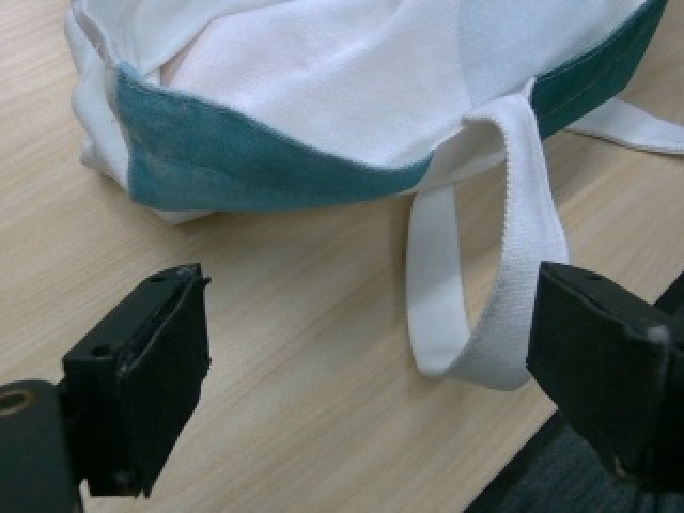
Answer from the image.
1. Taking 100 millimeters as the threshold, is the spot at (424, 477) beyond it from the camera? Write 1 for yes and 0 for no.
1
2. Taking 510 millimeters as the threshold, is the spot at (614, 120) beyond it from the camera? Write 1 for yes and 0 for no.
0
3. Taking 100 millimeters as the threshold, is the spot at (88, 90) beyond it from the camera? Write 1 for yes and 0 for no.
1
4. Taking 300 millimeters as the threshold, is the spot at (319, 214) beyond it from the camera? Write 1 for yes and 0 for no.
0
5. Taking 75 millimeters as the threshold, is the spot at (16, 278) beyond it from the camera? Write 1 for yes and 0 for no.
1
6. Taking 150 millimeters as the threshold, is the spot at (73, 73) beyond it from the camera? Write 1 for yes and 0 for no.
1
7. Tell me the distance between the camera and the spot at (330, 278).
Approximately 188 millimeters.
